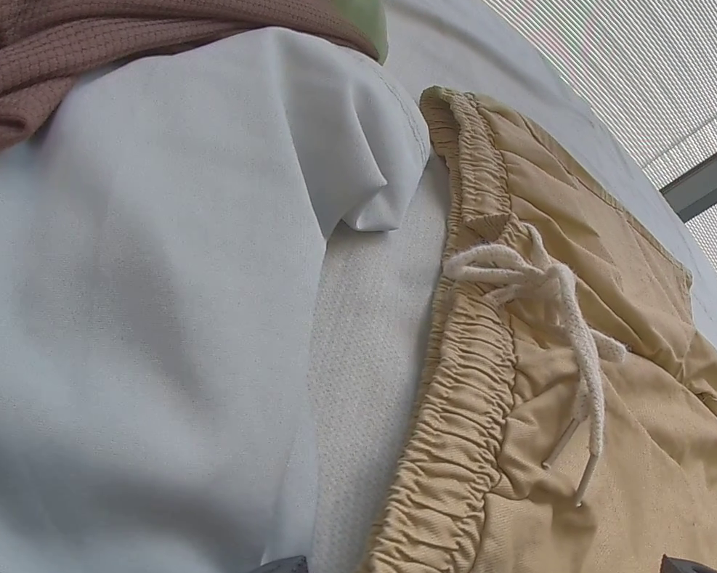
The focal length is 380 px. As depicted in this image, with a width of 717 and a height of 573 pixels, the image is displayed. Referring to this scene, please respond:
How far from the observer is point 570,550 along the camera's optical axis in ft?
0.351

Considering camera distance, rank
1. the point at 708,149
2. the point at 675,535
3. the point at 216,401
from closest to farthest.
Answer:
the point at 216,401 → the point at 675,535 → the point at 708,149

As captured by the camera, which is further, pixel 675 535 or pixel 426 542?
pixel 675 535

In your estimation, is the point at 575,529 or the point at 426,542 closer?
the point at 426,542

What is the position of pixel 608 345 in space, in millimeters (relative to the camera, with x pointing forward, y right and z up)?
(137, 106, -22)

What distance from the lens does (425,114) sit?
245 millimetres

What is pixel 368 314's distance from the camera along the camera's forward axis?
141 millimetres

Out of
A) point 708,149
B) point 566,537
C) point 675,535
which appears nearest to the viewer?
point 566,537

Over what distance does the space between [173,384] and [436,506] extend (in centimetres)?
7.1

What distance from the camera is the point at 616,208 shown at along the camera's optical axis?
1.208ft

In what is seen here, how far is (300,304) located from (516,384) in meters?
0.084

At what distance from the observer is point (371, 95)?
0.136 meters

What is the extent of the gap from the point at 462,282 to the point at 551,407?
0.064m

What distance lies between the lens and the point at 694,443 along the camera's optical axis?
19.5 centimetres

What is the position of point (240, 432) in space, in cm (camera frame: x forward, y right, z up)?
(7.6, -2.6, -2.9)

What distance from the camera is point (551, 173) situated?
0.230 metres

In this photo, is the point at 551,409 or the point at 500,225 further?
the point at 500,225

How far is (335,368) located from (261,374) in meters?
0.043

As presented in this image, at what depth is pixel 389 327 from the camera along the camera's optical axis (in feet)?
0.464

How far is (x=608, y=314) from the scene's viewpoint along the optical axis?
0.181 metres

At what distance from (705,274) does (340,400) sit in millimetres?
1158

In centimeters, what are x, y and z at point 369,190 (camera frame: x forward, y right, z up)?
(13.1, 0.3, 3.2)

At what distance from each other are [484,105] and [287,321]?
0.234 m
